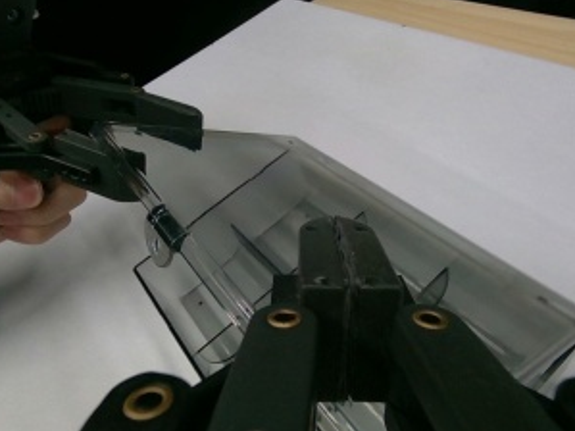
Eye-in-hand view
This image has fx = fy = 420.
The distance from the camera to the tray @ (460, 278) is 8 in.
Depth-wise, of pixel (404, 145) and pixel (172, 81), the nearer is pixel (404, 145).
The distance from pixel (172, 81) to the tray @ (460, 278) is 16 in.
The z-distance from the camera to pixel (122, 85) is 9 in.
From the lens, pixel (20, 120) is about 8 in away.
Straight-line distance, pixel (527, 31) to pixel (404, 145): 8 in.
